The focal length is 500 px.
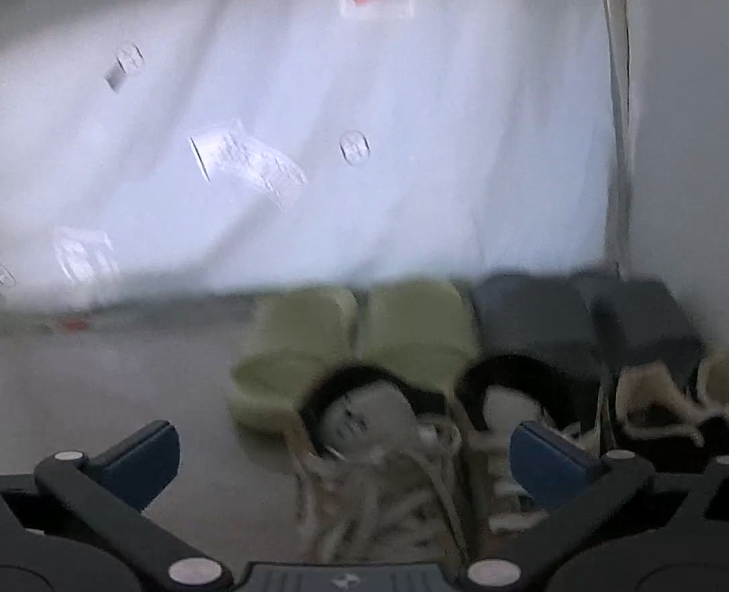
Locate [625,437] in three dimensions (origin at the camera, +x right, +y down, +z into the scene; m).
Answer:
(0.154, 0.082, 0.260)

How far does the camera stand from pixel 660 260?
0.499 metres

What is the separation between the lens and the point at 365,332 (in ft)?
1.451

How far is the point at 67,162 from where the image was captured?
540mm

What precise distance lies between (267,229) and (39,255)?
13.22 inches

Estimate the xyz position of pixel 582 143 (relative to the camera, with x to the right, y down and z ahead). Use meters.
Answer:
(0.259, -0.179, 0.536)

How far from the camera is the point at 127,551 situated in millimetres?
59

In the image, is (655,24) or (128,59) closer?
(655,24)

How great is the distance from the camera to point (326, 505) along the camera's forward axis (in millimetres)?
241

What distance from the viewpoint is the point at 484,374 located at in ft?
1.011

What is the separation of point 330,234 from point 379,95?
0.172 meters

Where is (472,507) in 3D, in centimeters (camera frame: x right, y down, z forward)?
(5.5, 10.6, 23.4)

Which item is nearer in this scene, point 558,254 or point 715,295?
point 715,295

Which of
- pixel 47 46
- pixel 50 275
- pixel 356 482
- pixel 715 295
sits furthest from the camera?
pixel 50 275

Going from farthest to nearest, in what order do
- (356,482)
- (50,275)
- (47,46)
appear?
(50,275) > (47,46) > (356,482)

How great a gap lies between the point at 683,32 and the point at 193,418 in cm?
60.6

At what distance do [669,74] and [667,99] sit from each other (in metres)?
0.028

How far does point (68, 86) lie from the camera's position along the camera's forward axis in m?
0.498

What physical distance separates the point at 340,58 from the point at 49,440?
1.612 ft

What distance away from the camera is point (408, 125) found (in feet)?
1.760

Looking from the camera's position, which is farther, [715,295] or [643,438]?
[715,295]

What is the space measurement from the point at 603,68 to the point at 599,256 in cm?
23.6

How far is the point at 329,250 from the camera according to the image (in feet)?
1.969
